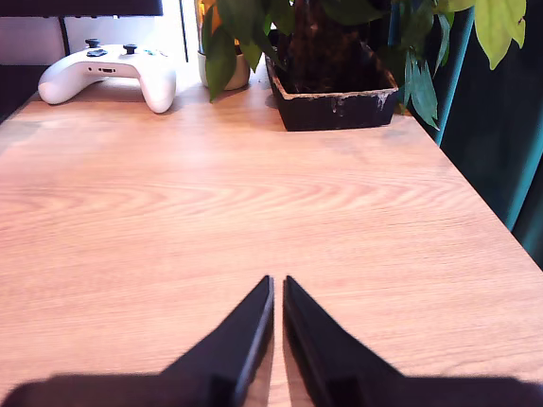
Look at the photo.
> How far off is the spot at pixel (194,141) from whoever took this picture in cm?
Approximately 43.5 cm.
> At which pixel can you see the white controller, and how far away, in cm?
(109,72), 49.8 cm
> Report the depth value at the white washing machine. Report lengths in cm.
I can't spot any white washing machine.
